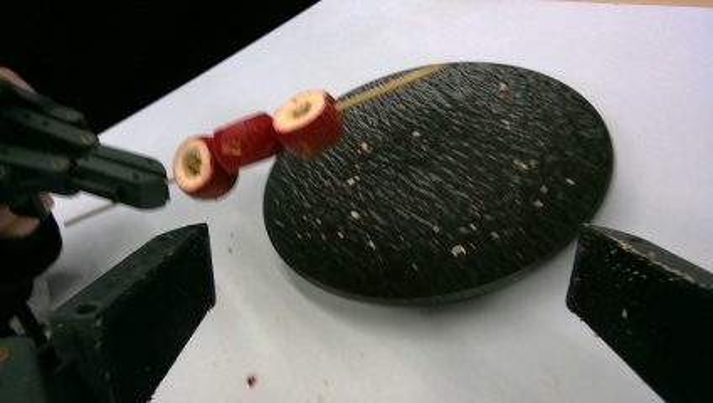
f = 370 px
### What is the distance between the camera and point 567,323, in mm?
Roughly 159 mm from the viewpoint.

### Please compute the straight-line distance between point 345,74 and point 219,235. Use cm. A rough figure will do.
approx 21 cm

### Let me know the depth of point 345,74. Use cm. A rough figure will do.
Close to 38 cm.

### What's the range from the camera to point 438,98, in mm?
Roughly 275 mm from the viewpoint.

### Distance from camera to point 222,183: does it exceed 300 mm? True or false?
False.

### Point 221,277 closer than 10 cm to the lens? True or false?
False.

